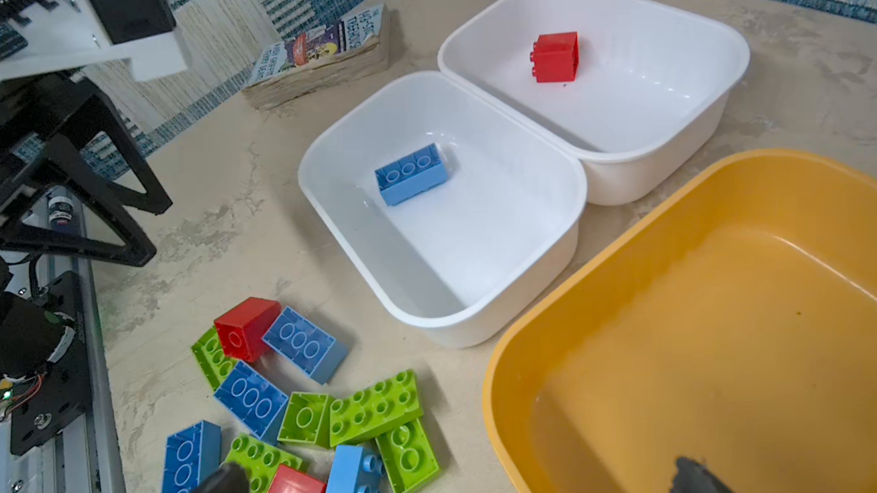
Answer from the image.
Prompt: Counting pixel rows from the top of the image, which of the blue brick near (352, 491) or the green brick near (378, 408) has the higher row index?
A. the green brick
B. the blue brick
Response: B

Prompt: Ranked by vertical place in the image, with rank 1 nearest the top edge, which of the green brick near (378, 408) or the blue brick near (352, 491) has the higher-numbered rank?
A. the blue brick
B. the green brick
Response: A

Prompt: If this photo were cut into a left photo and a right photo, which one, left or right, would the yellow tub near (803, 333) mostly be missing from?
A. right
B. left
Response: B

